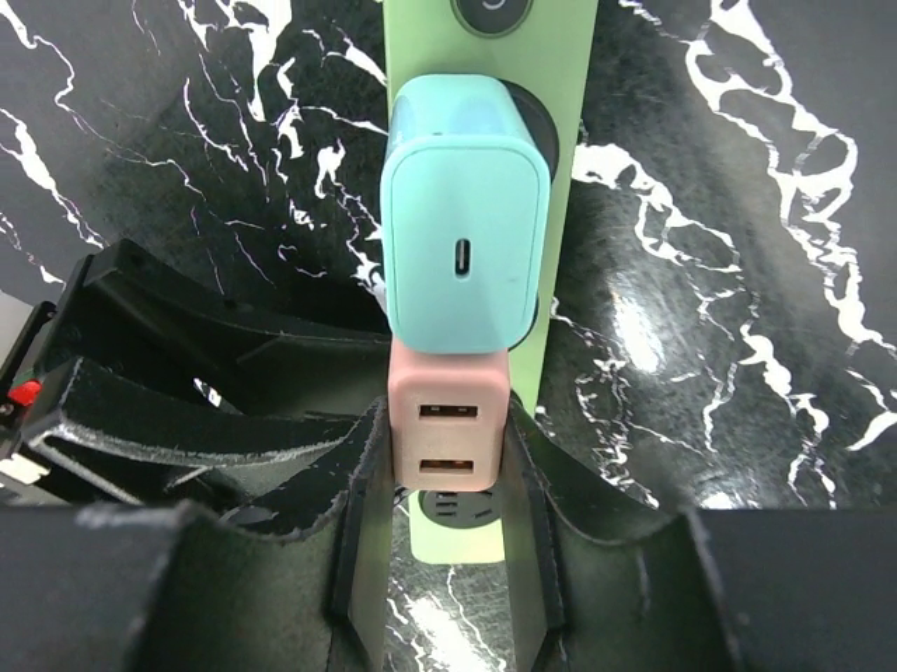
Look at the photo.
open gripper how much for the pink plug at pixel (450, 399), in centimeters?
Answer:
About 2.5 cm across.
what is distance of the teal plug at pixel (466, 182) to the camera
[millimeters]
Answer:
It's 94 mm away.
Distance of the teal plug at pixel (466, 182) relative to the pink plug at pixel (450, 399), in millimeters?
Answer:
My estimate is 45 mm.
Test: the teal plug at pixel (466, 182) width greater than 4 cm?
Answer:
no
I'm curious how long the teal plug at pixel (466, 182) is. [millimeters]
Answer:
Roughly 59 mm.
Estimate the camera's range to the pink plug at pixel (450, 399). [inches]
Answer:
About 4.5 in from the camera.
